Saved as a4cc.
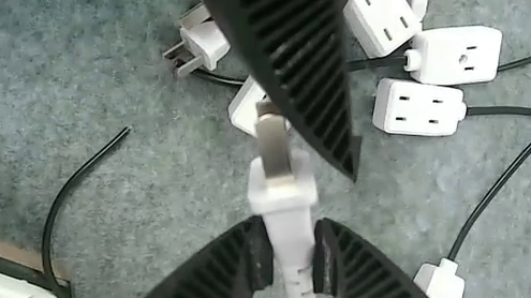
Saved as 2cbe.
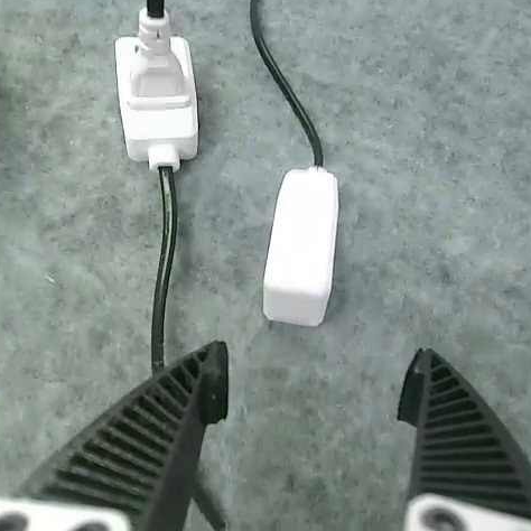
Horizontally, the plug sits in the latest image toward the left.
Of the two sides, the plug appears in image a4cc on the right.
